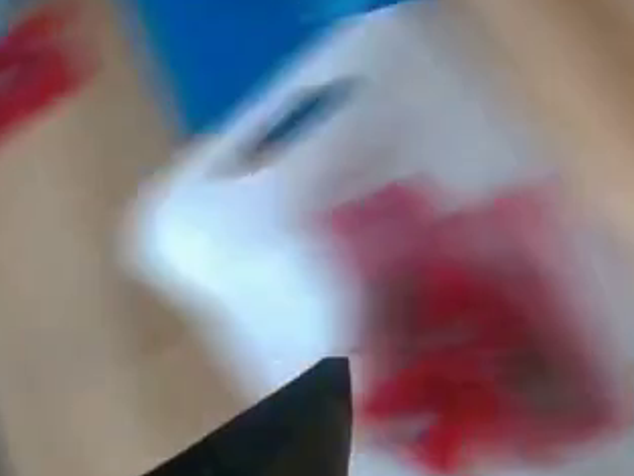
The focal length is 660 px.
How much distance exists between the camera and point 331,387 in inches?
3.64

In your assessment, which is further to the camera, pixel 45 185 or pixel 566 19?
pixel 45 185

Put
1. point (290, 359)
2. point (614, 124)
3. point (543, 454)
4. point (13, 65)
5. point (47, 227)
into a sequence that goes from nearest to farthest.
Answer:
1. point (543, 454)
2. point (614, 124)
3. point (290, 359)
4. point (47, 227)
5. point (13, 65)

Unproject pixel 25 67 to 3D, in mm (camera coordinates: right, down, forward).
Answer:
(-168, -99, 430)

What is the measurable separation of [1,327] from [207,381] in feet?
0.45

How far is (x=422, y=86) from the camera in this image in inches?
12.21

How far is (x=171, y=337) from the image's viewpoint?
1.140 feet

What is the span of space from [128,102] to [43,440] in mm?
187

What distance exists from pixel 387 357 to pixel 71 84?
0.25 metres

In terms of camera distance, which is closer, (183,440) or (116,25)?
(183,440)

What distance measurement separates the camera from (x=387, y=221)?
11.72 inches

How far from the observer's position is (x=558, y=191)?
277 mm

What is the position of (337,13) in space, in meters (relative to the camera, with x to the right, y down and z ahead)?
(0.012, -0.113, 0.341)

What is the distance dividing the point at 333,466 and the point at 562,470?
19.4 cm

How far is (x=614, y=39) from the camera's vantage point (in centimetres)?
28.0

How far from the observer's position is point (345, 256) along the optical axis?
30.4cm

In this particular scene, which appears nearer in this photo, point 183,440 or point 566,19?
point 566,19

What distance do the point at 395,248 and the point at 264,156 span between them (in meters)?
0.07

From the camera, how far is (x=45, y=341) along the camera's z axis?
1.254 feet

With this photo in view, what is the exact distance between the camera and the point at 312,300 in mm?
308

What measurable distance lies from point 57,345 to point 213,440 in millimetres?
327

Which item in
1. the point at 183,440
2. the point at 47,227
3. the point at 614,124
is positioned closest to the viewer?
the point at 614,124

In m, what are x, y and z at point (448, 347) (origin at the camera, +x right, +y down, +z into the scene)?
(0.057, 0.047, 0.277)
